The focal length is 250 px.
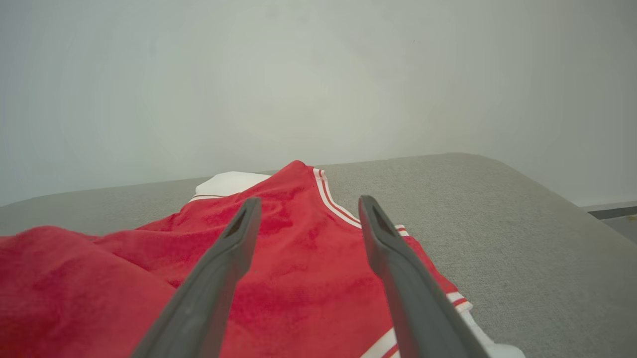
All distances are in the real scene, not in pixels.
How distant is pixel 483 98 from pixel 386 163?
336 mm

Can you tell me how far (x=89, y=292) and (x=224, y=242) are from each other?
0.642 feet

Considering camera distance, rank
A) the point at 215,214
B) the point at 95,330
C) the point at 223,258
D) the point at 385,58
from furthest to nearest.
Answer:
the point at 385,58
the point at 215,214
the point at 95,330
the point at 223,258

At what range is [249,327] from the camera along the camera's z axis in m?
0.178

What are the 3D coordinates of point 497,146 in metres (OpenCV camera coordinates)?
(0.459, -0.133, 0.619)

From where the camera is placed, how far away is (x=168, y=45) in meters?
0.507

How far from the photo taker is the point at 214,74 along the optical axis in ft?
1.758

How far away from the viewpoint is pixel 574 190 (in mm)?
681

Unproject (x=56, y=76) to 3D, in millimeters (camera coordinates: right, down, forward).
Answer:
(-598, -279, 524)

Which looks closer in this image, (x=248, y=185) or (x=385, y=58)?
(x=248, y=185)

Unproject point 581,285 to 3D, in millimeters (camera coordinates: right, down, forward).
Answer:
(219, 72, 194)

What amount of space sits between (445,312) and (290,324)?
0.480ft

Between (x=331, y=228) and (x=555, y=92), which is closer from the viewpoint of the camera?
(x=331, y=228)

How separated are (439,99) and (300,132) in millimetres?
333

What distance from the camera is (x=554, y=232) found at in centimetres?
24.8

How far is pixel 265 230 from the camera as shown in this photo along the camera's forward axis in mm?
267

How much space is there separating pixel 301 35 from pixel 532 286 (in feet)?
1.828

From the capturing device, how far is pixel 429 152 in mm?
625

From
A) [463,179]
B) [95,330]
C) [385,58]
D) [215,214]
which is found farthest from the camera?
[385,58]

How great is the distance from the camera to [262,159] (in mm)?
630

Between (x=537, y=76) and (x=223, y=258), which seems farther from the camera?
(x=537, y=76)

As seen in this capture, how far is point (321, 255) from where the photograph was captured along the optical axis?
233mm

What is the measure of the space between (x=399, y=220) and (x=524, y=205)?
0.163 metres
